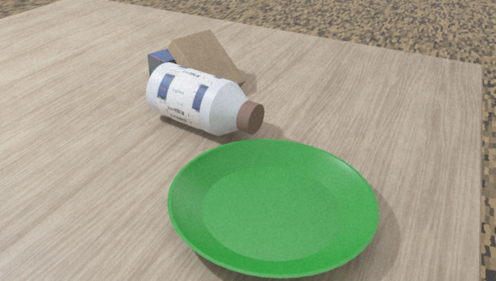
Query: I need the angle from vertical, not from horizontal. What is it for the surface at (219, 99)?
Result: Approx. 38°.
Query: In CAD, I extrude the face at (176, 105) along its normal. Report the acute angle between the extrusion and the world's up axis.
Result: Approx. 82°.
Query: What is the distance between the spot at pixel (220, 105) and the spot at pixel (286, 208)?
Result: Approx. 4.7 inches.
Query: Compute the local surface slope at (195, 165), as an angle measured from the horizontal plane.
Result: Approx. 34°.
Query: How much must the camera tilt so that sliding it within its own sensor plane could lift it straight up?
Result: Approx. 32°.
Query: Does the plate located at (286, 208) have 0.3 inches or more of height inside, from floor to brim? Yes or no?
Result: Yes.
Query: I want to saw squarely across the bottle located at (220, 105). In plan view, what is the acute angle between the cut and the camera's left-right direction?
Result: Approx. 58°.
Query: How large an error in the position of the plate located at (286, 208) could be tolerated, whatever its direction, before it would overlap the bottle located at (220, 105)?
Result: Approx. 0.3 inches.
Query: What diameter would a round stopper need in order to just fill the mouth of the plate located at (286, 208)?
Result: Approx. 6.1 inches.
